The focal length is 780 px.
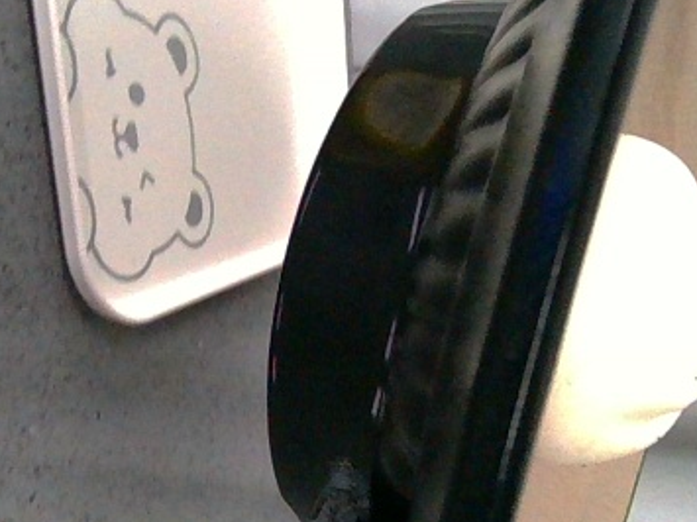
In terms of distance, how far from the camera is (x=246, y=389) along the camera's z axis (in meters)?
0.419

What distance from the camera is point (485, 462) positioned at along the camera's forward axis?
0.062 m

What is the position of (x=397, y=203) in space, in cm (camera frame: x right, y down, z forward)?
(0.7, -0.8, 11.3)

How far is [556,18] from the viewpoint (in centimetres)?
6.6

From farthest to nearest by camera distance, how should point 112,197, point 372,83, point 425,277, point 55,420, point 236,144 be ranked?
point 236,144 > point 112,197 > point 55,420 > point 372,83 > point 425,277

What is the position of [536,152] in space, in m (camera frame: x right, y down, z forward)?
(0.014, -0.008, 0.062)

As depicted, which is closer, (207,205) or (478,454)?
(478,454)

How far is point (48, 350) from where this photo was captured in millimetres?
273

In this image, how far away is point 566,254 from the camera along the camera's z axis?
0.061 meters

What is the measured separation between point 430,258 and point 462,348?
0.023m

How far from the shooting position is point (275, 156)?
443 millimetres

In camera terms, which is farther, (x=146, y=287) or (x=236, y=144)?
(x=236, y=144)

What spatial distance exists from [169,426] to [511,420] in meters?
0.310

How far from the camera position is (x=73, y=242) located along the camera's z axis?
27.3 cm

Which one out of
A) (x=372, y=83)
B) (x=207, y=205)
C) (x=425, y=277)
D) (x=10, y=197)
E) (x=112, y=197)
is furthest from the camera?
(x=207, y=205)

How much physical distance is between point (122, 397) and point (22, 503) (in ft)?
0.213

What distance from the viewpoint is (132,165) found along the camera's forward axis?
314mm

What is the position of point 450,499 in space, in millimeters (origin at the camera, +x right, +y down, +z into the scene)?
(8, 19, 63)

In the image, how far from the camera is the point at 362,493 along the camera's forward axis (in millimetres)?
89

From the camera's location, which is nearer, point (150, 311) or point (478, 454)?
point (478, 454)

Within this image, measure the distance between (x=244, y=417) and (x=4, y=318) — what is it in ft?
0.616

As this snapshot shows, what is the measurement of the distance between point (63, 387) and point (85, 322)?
26 mm

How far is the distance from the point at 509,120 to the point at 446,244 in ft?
0.059
